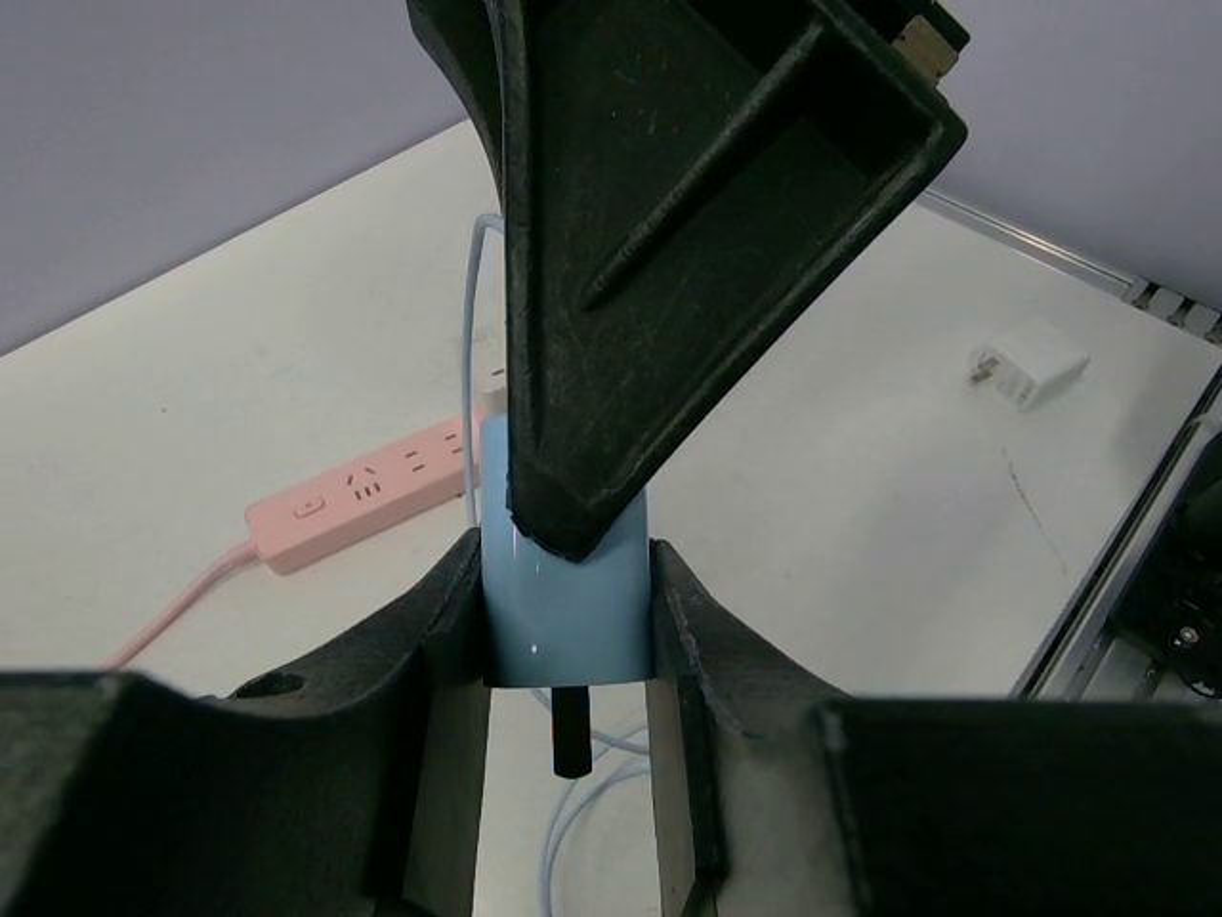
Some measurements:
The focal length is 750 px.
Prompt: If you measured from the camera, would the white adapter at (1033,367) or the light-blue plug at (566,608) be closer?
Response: light-blue plug

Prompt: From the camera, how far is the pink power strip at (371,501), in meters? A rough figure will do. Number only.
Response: 0.47

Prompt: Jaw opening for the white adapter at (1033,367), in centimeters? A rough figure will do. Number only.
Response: 6

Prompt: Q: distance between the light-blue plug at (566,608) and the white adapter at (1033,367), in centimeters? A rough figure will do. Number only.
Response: 54

